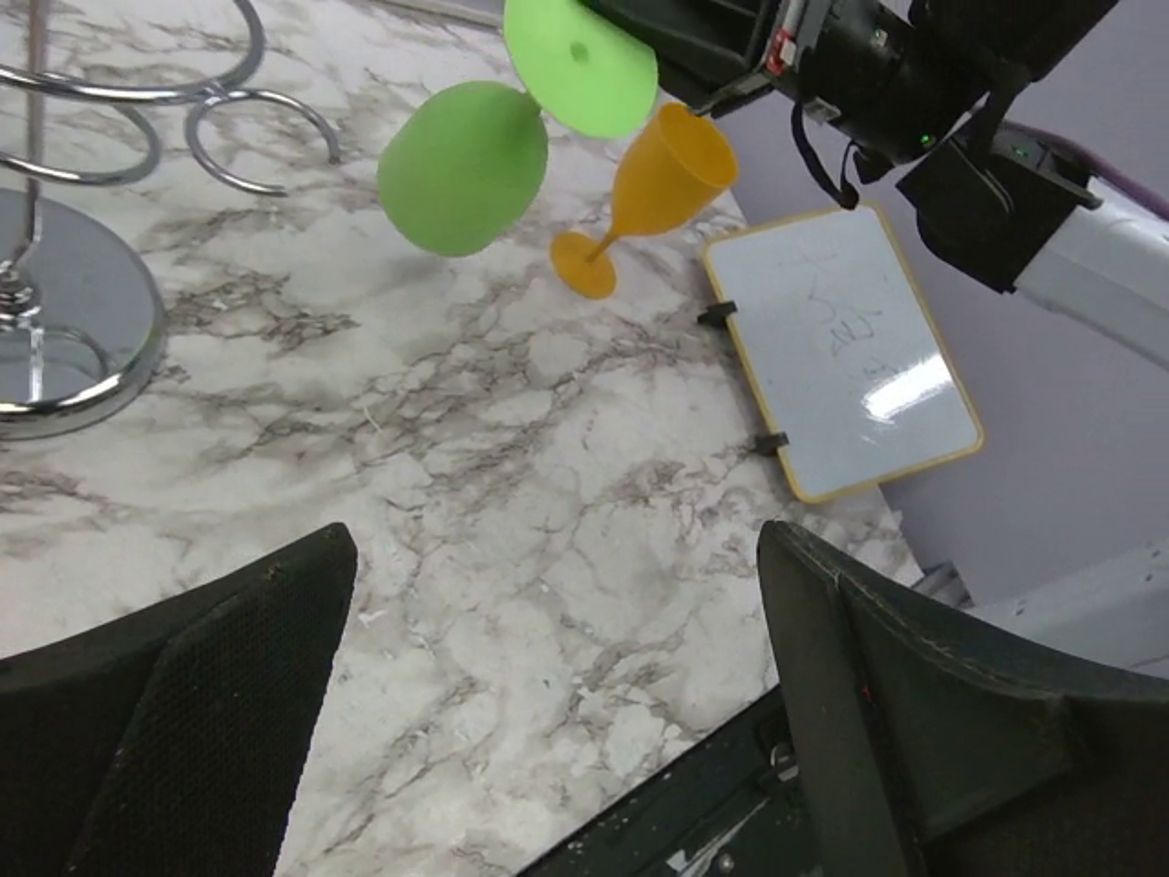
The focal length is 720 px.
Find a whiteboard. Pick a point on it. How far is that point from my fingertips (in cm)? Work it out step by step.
Where the fingertips would meet: pixel (556, 537), depth ≈ 14.9 cm
Whiteboard: pixel (850, 373), depth ≈ 73.1 cm
Forward = object depth - fingertip depth = 73.1 - 14.9 = 58.2 cm
Right of the fingertips ≈ 27.2 cm
Down from the fingertips ≈ -9.5 cm
Distance = sqrt(forward^2 + right^2 + down^2) = sqrt(58.2^2 + 27.2^2 + (-9.5)^2) = 64.9 cm
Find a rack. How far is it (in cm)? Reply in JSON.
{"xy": [83, 318], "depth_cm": 39.1}
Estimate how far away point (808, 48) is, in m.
0.31
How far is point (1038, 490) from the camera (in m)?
0.76
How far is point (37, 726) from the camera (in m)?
0.06
